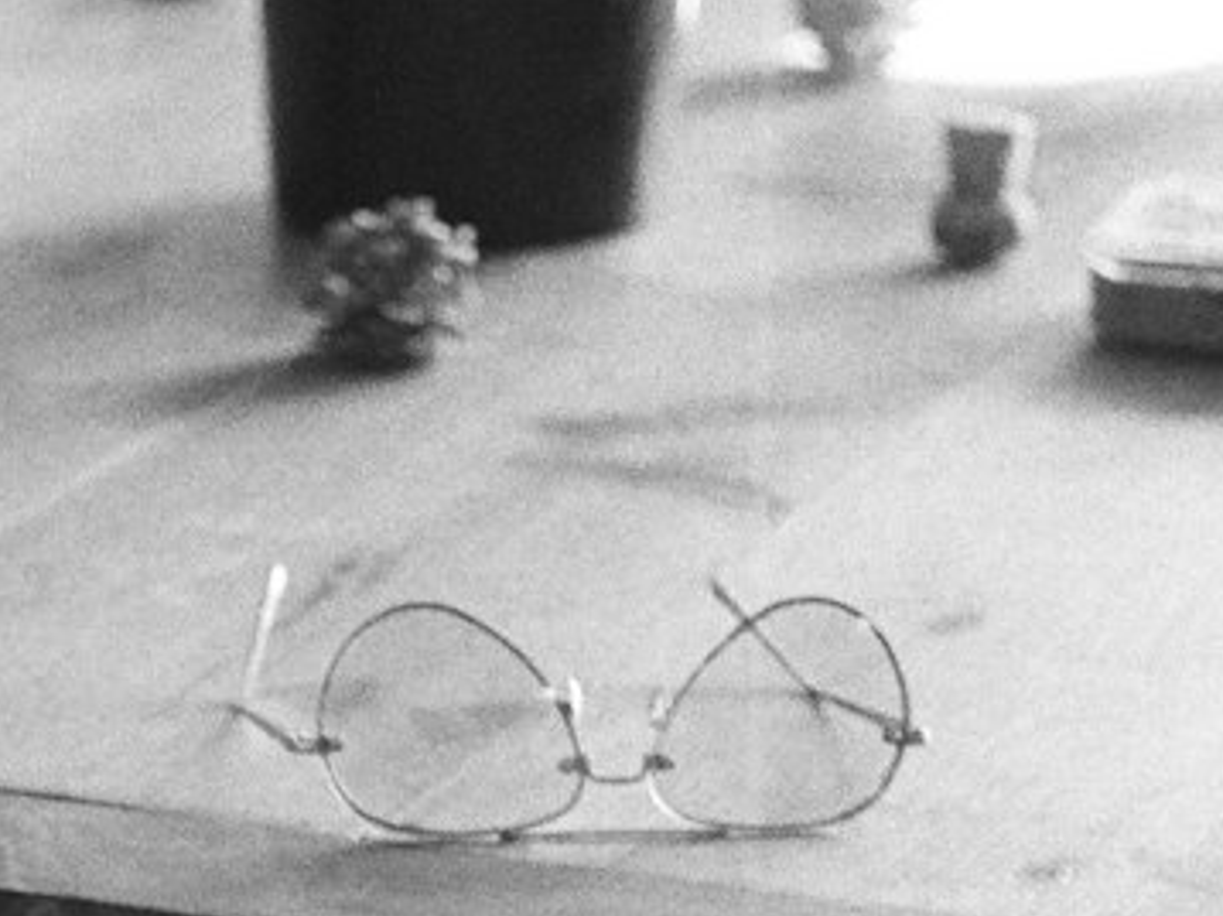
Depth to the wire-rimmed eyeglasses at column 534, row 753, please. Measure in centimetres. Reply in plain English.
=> The depth of the wire-rimmed eyeglasses at column 534, row 753 is 208 centimetres.
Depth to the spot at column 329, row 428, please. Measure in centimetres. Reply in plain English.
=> The depth of the spot at column 329, row 428 is 234 centimetres.
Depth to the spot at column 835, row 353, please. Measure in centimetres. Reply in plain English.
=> The depth of the spot at column 835, row 353 is 240 centimetres.
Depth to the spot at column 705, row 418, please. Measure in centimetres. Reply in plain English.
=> The depth of the spot at column 705, row 418 is 235 centimetres.
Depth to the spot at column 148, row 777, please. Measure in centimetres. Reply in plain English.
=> The depth of the spot at column 148, row 777 is 207 centimetres.
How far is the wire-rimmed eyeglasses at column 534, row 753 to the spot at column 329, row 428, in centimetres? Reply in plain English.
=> The 3D distance between the wire-rimmed eyeglasses at column 534, row 753 and the spot at column 329, row 428 comes to 29 centimetres.
